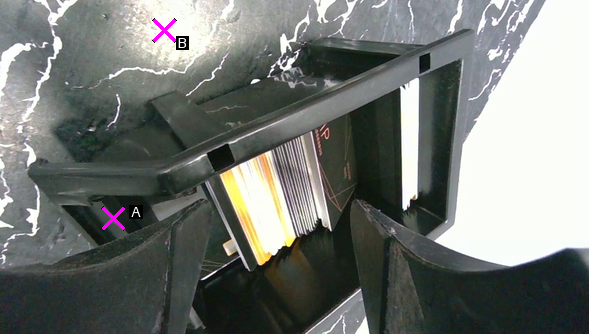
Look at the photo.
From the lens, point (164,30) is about 5.3 inches away.
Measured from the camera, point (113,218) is 4.4 inches away.
